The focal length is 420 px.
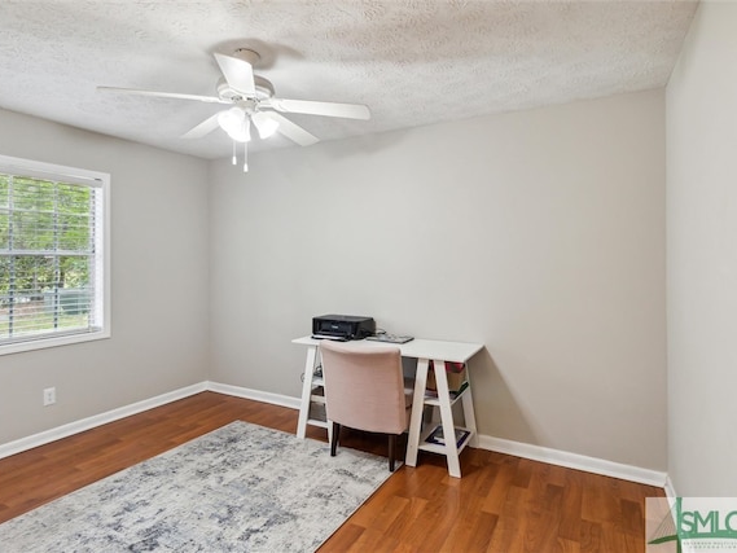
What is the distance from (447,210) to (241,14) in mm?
1912

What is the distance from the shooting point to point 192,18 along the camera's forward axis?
1.80 metres

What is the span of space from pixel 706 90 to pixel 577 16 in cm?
60

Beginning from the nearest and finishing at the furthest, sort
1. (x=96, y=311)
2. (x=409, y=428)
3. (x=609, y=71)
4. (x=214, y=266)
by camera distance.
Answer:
(x=609, y=71)
(x=409, y=428)
(x=96, y=311)
(x=214, y=266)

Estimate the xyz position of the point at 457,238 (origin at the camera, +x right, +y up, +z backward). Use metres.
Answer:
(0.67, 0.28, -3.17)

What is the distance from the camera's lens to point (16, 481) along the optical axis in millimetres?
2595

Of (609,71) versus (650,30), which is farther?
(609,71)

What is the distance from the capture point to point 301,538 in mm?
2063

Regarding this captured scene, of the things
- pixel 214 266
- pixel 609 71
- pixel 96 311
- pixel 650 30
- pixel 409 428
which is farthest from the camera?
pixel 214 266

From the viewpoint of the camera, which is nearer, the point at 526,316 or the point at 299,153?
the point at 526,316

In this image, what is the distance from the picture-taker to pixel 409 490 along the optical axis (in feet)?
8.25

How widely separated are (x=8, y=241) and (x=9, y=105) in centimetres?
92

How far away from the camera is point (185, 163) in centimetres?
419

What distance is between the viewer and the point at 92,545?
1.99 metres

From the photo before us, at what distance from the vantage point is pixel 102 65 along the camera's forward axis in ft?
7.37

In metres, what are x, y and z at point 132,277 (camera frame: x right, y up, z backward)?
(-2.11, -0.01, -3.77)

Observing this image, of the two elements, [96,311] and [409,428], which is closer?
[409,428]

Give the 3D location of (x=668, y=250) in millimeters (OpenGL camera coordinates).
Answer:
(1727, 148, -2449)

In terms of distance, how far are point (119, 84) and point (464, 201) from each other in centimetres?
236

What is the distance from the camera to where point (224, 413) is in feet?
12.4

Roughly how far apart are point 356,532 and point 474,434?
1.30 meters

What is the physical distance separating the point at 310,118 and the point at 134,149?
5.77 ft

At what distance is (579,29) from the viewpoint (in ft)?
6.32
